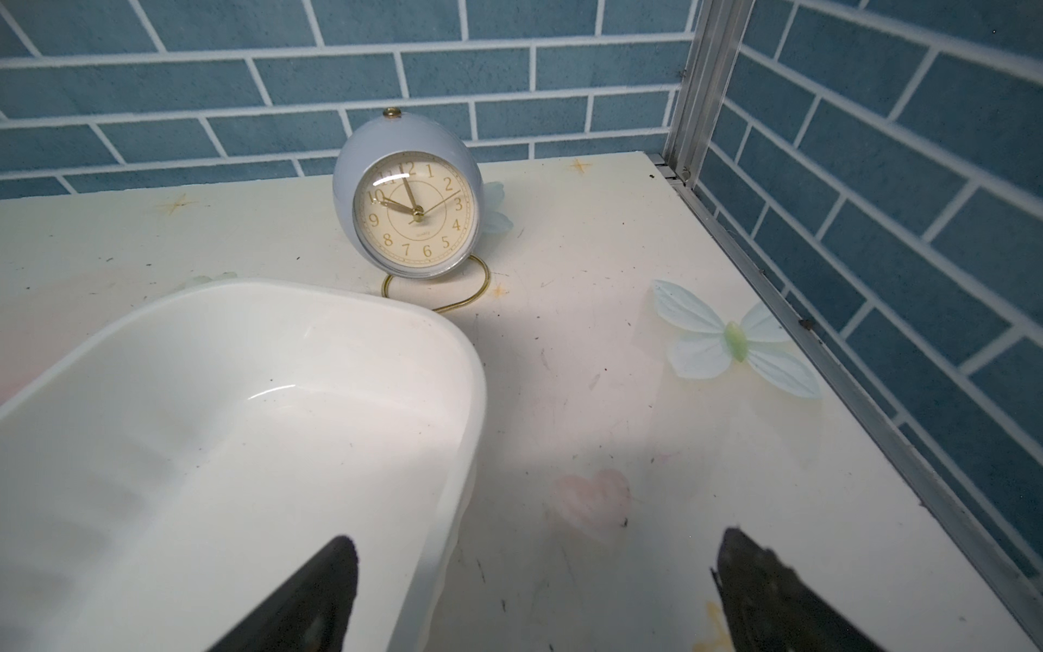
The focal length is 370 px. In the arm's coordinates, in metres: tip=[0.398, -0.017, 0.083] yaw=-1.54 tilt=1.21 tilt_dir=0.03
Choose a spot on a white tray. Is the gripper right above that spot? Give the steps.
White tray: at (265, 417)
Where the gripper would land: (526, 604)
Gap right in the image ≈ -0.140 m
Gap up in the image ≈ 0.079 m
Image right, in the arm's axes = (cos(yaw), sin(yaw)) = (cos(-1.54), sin(-1.54)) = (0.031, -1.000)
Image up, in the arm's axes = (-sin(yaw), cos(yaw)) = (1.000, 0.031)
Move = gap right × image right + gap up × image up = -0.140 × (0.031, -1.000) + 0.079 × (1.000, 0.031) = (0.075, 0.142) m
Target = tip + move = (0.398, -0.017) + (0.075, 0.142) = (0.473, 0.125) m
Distance to move = √(0.075² + 0.142²) = 0.161 m
Lined up (within 0.02 m)? 0.161 ≥ 0.02, so no
